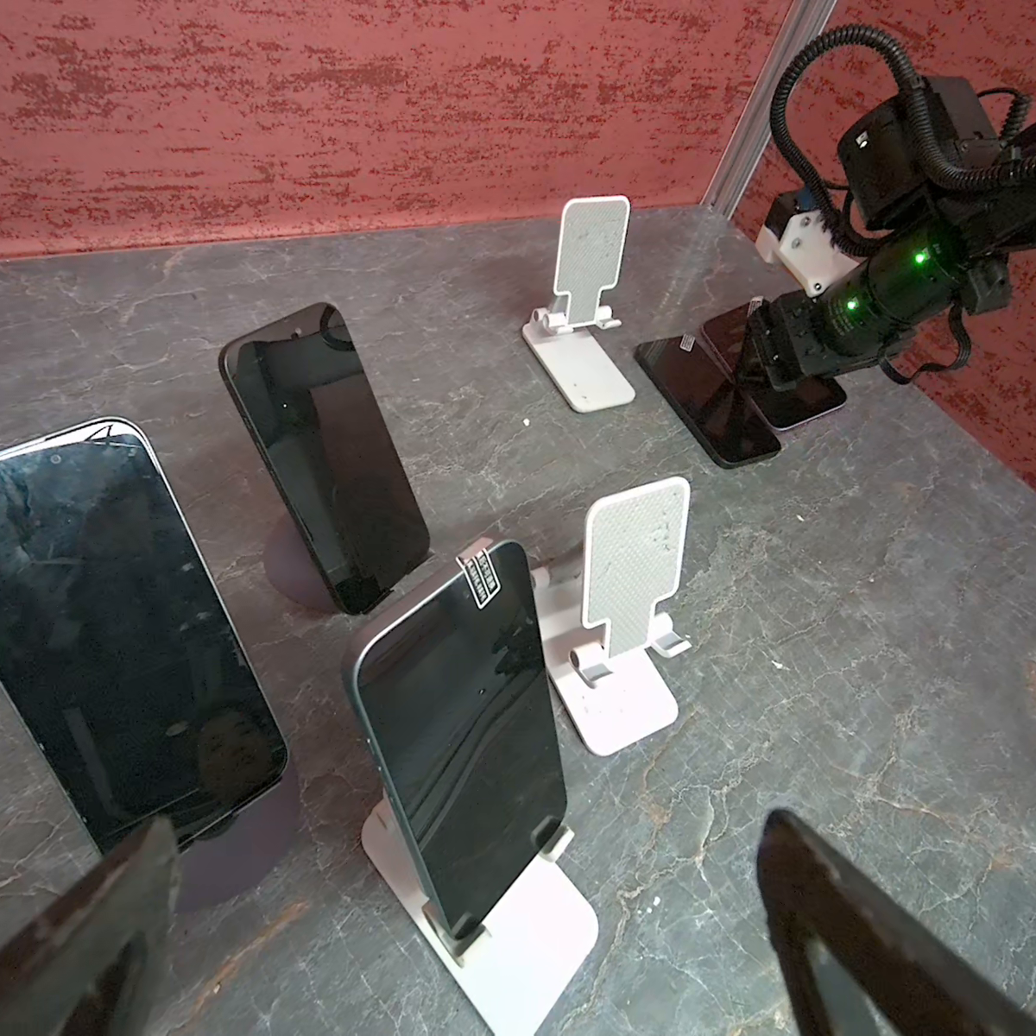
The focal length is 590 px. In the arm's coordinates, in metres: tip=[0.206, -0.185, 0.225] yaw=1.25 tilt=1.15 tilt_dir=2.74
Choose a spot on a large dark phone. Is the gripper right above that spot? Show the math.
Large dark phone: at (448, 681)
Spot straight below the gripper: (380, 960)
Error right in the image ≈ 0.007 m
Error up in the image ≈ 0.058 m
Image right, in the arm's axes = (cos(yaw), sin(yaw)) = (cos(1.25), sin(1.25)) = (0.315, 0.949)
Image up, in the arm's axes = (-sin(yaw), cos(yaw)) = (-0.949, 0.315)
Move = error right × image right + error up × image up = 0.007 × (0.315, 0.949) + 0.058 × (-0.949, 0.315) = (-0.053, 0.025) m
Target = tip + move = (0.206, -0.185) + (-0.053, 0.025) = (0.153, -0.160) m
Distance to move = √((-0.053)² + 0.025²) = 0.059 m
Lined up (within 0.02 m)? 0.059 ≥ 0.02, so no
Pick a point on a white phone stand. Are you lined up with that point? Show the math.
White phone stand: at (603, 588)
Spot straight below the gripper: (380, 960)
Error right in the image ≈ 0.097 m
Error up in the image ≈ 0.140 m
Image right, in the arm's axes = (cos(yaw), sin(yaw)) = (cos(1.25), sin(1.25)) = (0.315, 0.949)
Image up, in the arm's axes = (-sin(yaw), cos(yaw)) = (-0.949, 0.315)
Move = error right × image right + error up × image up = 0.097 × (0.315, 0.949) + 0.140 × (-0.949, 0.315) = (-0.102, 0.136) m
Target = tip + move = (0.206, -0.185) + (-0.102, 0.136) = (0.104, -0.049) m
Distance to move = √((-0.102)² + 0.136²) = 0.170 m
Lined up (within 0.02 m)? 0.170 ≥ 0.02, so no
